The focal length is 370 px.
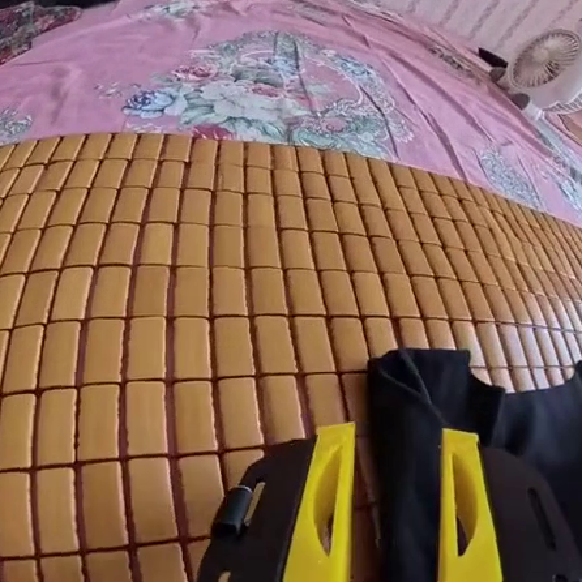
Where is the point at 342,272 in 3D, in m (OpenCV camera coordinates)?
(0.037, -0.014, 0.273)

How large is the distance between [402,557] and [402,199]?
0.31 metres

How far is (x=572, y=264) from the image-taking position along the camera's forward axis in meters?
0.38

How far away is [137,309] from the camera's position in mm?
224

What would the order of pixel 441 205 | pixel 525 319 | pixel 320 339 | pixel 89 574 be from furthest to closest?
pixel 441 205
pixel 525 319
pixel 320 339
pixel 89 574

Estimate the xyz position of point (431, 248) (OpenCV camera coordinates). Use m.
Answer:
(0.119, -0.042, 0.314)

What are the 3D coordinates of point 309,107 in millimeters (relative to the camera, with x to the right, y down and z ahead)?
(10, -215, 424)

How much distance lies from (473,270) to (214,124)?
284 mm

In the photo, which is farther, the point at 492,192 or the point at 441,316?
the point at 492,192

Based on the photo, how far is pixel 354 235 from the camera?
0.987 ft

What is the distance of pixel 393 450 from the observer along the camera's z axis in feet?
0.59

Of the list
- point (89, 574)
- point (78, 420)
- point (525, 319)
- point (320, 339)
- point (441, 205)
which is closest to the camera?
point (89, 574)

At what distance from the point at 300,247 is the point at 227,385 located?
12.0cm

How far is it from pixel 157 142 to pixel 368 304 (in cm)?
24.1

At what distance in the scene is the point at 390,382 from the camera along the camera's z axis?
0.20 meters

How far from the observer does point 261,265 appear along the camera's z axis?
26.3 centimetres

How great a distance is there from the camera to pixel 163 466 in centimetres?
17.1

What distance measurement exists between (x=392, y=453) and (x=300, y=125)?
343mm

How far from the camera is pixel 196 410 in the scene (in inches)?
7.58

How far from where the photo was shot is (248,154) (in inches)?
13.44

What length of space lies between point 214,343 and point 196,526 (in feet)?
0.34

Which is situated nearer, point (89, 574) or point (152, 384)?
point (89, 574)
